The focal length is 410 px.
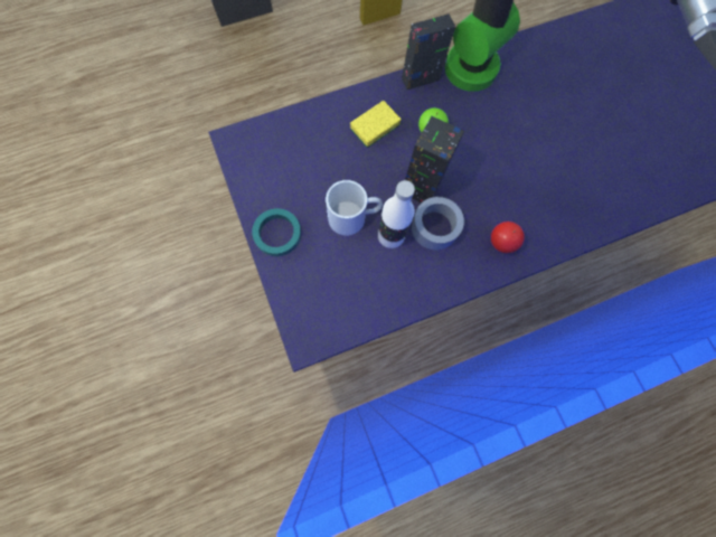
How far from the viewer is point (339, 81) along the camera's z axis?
76.03 inches

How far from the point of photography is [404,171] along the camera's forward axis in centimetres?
96.8

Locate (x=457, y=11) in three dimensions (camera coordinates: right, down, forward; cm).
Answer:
(49.2, -127.6, 205.7)

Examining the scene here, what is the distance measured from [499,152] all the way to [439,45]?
27.8cm

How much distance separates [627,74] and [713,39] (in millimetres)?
479

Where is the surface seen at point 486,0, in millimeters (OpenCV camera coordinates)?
(258, -539, 833)

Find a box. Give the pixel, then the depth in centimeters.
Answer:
[432, 157], 76.5 centimeters

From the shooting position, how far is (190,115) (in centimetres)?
186.2

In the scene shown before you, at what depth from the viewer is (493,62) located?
1015 millimetres

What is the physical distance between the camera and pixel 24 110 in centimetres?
184.7

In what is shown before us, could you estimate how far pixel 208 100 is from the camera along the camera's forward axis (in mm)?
1886

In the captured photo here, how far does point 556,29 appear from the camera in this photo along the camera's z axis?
3.576 ft

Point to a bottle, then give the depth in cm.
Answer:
(396, 216), 76.6 cm

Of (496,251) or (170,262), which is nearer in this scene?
(496,251)

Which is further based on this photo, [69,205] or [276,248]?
[69,205]

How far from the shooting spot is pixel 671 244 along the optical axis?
69.18 inches

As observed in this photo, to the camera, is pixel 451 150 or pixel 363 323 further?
pixel 363 323

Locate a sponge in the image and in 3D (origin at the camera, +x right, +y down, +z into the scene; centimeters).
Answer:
(375,124), at (4.1, -33.7, 97.0)

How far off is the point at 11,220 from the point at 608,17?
2232 millimetres

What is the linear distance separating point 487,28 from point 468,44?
0.06 meters
